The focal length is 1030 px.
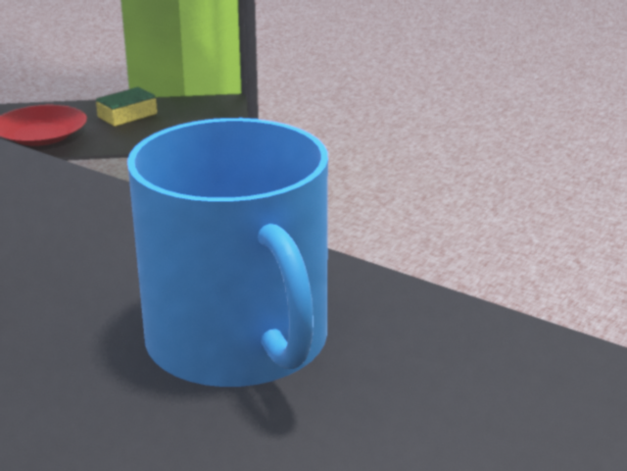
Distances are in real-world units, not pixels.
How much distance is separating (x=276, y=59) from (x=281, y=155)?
2434 millimetres

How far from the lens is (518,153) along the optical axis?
231.9 cm

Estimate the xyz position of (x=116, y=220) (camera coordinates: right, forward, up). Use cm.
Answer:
(-11.7, 60.7, 0.9)

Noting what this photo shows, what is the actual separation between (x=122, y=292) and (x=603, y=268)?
1.48 meters

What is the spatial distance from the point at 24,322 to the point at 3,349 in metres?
0.02

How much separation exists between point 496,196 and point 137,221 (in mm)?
1739

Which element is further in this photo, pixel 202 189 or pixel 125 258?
pixel 125 258

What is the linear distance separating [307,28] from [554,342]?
8.946 ft

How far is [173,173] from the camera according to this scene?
49.6 centimetres

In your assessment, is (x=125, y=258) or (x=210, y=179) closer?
(x=210, y=179)

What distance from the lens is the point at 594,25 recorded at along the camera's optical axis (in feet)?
10.38

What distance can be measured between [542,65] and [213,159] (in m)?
2.47

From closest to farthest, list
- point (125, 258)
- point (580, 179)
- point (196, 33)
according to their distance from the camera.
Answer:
point (125, 258) → point (196, 33) → point (580, 179)

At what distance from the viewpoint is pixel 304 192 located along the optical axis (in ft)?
1.43

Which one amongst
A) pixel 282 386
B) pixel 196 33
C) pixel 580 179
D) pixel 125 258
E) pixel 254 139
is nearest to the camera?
pixel 282 386

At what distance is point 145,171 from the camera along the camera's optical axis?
0.47 m

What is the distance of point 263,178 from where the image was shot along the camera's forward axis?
1.666ft

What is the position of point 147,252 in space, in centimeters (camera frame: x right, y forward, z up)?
(-7.3, 45.1, -0.8)

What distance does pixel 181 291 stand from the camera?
0.45 meters

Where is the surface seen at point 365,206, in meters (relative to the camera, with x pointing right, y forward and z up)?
(0.107, 2.090, 0.059)

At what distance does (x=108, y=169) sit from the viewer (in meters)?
2.25

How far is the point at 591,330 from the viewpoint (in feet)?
5.57

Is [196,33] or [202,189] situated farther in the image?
[196,33]
